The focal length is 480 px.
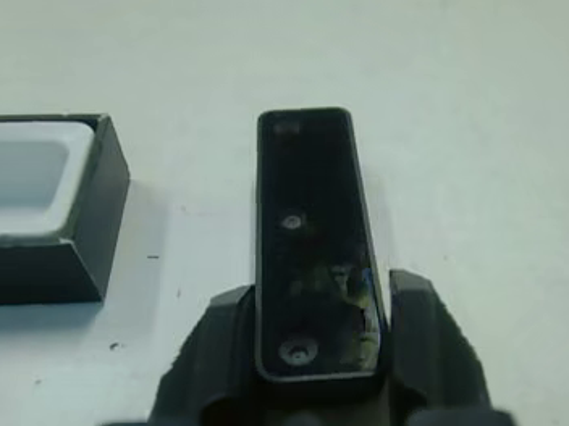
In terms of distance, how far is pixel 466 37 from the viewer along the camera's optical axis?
0.19m

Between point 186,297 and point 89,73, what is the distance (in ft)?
0.34

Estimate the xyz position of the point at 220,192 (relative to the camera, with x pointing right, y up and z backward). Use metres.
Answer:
(-0.017, 0.005, -0.136)

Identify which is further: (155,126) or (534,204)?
(155,126)

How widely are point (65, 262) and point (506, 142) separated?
12.6cm

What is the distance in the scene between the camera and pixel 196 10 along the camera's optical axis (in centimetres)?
21.2

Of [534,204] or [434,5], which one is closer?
[534,204]

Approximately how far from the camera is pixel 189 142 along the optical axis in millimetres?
152

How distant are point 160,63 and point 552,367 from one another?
15.7 centimetres

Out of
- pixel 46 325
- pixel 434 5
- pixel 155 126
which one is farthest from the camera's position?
pixel 434 5

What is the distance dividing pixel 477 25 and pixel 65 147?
160 millimetres

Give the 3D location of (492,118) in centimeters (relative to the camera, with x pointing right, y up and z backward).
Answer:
(6.6, 3.0, -15.7)

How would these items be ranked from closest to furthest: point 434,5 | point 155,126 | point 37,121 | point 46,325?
point 46,325
point 37,121
point 155,126
point 434,5

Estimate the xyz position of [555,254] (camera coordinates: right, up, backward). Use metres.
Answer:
(0.068, -0.010, -0.116)

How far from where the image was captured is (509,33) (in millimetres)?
196

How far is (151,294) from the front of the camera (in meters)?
0.11

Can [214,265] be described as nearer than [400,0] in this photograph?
Yes

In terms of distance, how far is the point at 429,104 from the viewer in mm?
164

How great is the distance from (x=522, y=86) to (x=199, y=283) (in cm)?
13.1

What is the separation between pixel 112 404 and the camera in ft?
0.30

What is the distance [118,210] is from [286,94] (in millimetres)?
70

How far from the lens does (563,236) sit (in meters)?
0.12

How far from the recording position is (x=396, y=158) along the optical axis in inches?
5.68
